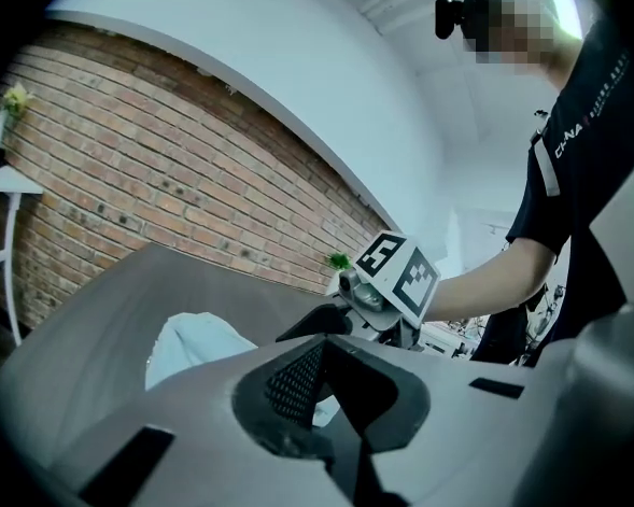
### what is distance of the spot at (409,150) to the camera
Roughly 108.2 cm.

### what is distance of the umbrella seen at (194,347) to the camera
Roughly 11.5 cm.

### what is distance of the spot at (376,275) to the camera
Roughly 14.4 cm.

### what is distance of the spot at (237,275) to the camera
Roughly 65.0 cm.

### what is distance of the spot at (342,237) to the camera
Roughly 103.0 cm.

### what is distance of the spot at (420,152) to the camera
Roughly 120.0 cm.

